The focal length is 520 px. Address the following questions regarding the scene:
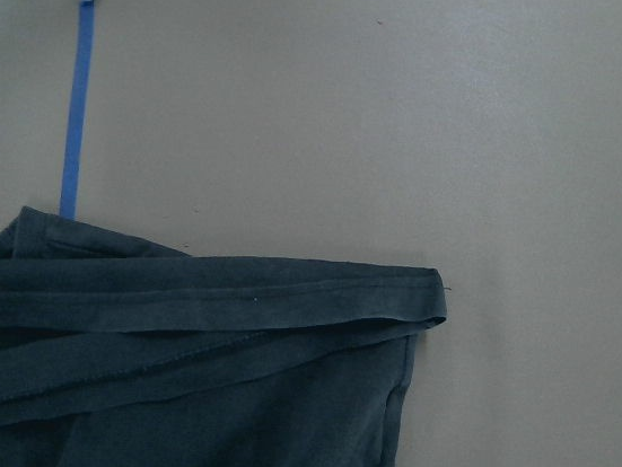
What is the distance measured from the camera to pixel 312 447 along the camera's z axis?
263mm

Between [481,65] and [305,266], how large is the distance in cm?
15.5

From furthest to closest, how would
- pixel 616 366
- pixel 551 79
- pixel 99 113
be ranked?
pixel 99 113, pixel 551 79, pixel 616 366

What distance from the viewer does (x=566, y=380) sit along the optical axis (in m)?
0.27

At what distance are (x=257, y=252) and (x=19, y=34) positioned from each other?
0.21 metres

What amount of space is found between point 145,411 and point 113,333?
4.5 cm

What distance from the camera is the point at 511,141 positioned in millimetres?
294

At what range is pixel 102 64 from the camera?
326 mm

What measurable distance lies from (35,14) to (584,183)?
351mm

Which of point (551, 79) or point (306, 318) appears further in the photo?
point (551, 79)

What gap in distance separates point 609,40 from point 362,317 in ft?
0.70

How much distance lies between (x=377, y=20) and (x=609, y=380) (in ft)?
0.78

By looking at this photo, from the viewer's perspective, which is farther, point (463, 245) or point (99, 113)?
point (99, 113)

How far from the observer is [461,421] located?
271 millimetres

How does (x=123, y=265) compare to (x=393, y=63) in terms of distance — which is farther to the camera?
(x=393, y=63)

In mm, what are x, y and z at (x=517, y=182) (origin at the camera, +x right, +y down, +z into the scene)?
(114, -29, 290)

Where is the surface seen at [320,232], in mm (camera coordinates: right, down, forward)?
(5, 0, 295)

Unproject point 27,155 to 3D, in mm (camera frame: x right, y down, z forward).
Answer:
(-174, -48, 319)

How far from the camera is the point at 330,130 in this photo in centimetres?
30.5

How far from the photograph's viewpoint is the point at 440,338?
280 mm

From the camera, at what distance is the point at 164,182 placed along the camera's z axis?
30.8cm

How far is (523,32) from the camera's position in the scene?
0.30 m

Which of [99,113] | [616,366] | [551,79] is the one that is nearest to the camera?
[616,366]
